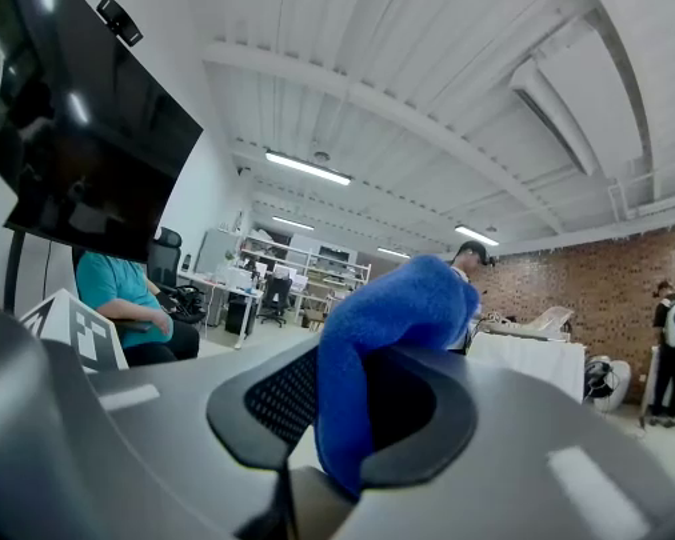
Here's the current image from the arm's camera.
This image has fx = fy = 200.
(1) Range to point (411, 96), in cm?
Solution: 137.8 cm
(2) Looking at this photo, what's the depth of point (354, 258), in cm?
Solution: 460.8 cm
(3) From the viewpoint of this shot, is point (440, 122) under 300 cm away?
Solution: Yes
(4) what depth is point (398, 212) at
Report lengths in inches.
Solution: 155.7 in
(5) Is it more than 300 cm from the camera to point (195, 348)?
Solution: No
